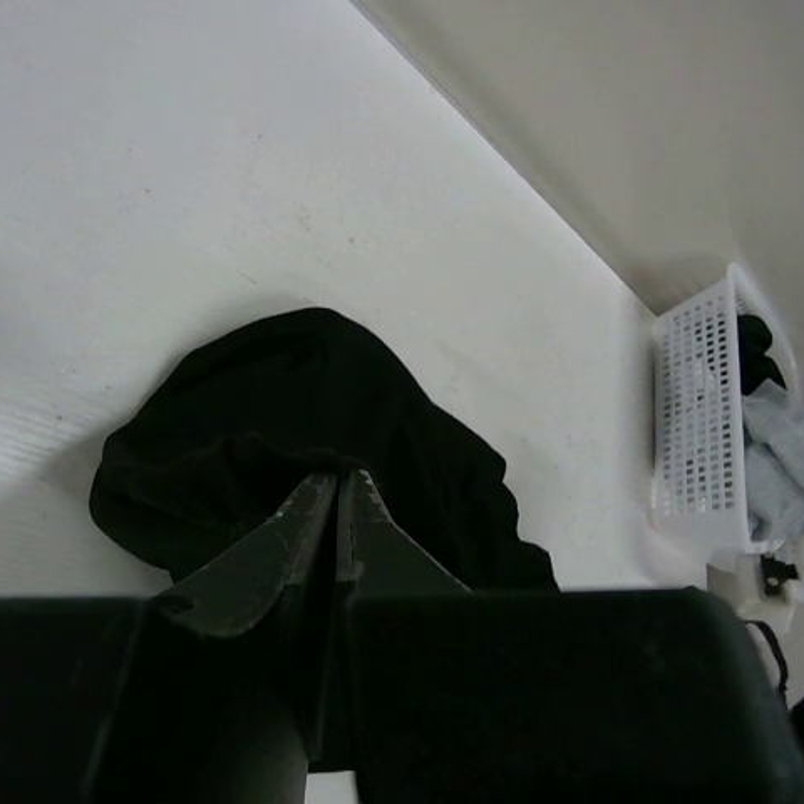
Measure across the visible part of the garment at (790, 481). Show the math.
Physical span ≈ 17.6 cm
Edges: (786, 391), (793, 539)
Span in the image = √((793 − 786)² + (539 − 391)²) = 148 px
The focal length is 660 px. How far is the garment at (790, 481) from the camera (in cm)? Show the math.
Distance = focal length × physical span / span in the image = 660 × 17.6 / 148 = 78.5 cm
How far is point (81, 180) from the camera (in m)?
0.33
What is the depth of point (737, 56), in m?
0.53
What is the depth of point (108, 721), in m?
0.03
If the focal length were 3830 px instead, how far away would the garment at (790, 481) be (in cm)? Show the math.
Distance = focal length × physical span / span in the image = 3830 × 17.6 / 148 = 455.5 cm
